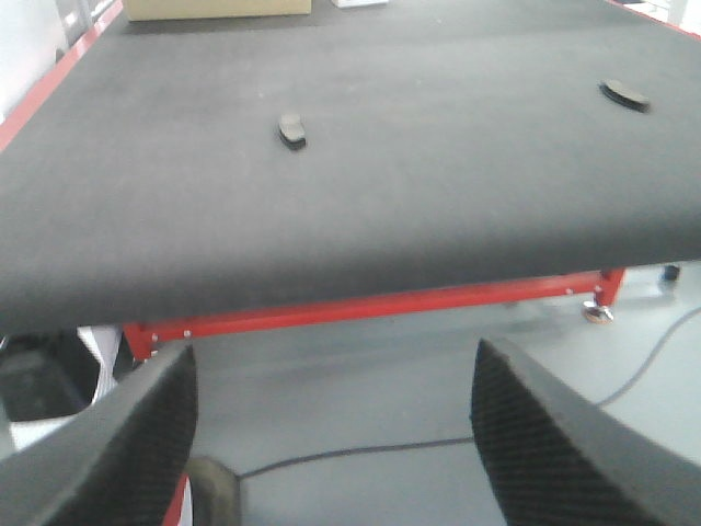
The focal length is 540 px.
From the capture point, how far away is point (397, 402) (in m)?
1.317

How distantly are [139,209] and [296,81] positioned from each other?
44.6cm

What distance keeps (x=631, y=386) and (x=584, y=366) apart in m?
0.110

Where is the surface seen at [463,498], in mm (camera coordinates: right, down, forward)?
(259, 532, 1122)

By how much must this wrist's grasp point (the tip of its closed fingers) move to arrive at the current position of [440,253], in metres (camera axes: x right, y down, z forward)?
(0.110, -0.015, 0.457)

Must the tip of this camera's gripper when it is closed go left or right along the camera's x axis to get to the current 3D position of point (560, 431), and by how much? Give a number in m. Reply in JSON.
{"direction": "right", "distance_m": 0.034}

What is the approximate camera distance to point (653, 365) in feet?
4.519

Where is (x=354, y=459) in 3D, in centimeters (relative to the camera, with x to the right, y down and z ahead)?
(3.7, 48.8, 120.5)

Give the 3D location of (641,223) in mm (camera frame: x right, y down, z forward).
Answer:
(335, -18, 602)

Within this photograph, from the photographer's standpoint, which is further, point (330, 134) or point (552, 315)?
point (552, 315)

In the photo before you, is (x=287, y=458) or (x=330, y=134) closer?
(x=330, y=134)

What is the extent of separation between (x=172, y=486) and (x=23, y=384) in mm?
646

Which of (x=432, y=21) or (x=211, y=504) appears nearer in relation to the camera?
(x=211, y=504)

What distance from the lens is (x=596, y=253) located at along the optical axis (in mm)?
597

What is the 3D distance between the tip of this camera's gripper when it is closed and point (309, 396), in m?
1.278

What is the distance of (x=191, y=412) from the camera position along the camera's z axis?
114 millimetres

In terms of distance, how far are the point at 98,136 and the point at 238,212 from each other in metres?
0.313

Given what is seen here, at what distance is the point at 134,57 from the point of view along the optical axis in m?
1.110

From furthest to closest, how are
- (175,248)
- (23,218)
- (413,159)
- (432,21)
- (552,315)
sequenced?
(552,315) > (432,21) > (413,159) > (23,218) > (175,248)

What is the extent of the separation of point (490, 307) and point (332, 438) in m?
0.562

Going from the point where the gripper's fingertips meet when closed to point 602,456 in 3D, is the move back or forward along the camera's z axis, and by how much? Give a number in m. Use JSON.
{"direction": "back", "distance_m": 0.046}

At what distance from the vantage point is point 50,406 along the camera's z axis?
0.673m

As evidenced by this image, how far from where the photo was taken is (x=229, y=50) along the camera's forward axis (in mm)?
1130

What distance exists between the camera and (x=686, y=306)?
1552 millimetres

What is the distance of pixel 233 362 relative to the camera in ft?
4.758

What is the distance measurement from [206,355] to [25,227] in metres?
0.922

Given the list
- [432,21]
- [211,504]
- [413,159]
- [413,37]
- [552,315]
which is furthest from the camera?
[552,315]
